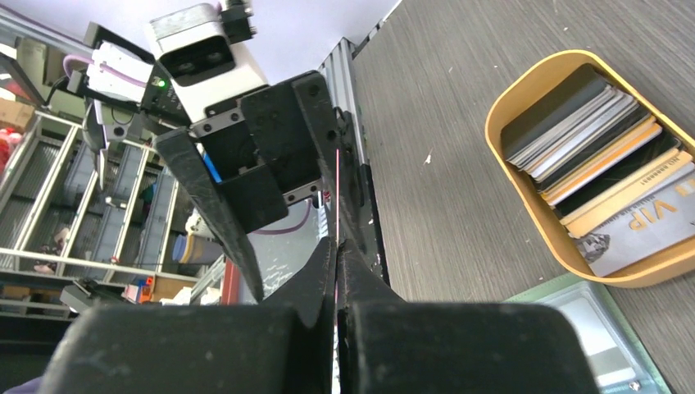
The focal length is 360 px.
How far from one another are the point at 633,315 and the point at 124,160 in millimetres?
4563

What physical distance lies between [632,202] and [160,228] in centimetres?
404.2

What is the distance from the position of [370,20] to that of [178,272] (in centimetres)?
342.7

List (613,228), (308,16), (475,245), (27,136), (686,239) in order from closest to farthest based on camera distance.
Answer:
1. (686,239)
2. (613,228)
3. (475,245)
4. (308,16)
5. (27,136)

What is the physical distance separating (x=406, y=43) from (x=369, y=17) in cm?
20.7

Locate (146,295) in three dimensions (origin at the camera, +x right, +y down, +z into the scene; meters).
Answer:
(-1.878, 0.891, 3.355)

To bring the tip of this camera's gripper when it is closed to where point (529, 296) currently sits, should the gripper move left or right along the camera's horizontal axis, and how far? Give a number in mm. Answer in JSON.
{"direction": "right", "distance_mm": 158}

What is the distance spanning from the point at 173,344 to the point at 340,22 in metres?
0.780

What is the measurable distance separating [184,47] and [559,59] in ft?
0.942

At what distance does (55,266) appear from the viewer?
3.141m

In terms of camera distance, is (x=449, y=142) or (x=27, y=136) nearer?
(x=449, y=142)

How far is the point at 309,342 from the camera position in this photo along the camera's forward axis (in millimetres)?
45

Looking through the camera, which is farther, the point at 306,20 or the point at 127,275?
the point at 127,275

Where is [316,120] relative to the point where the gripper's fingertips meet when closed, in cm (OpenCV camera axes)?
(-1.5, -7.3, 9.0)

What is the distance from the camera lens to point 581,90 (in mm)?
272

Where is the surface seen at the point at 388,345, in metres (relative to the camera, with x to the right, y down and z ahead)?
(0.004, 0.013, 0.031)

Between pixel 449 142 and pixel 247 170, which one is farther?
pixel 449 142

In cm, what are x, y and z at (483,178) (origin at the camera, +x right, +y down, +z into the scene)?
(14.7, -2.4, 36.9)

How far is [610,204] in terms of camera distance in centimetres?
25.4

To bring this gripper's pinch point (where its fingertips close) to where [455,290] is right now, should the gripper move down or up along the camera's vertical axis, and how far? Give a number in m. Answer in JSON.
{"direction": "down", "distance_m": 0.072}

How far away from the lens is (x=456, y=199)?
1.281ft

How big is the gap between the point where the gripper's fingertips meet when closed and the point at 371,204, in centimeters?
36.5

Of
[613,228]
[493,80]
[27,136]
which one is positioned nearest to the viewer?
[613,228]

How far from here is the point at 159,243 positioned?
3601 millimetres

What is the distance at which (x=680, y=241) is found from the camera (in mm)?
224

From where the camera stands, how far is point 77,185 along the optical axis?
3541 mm

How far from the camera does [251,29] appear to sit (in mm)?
216
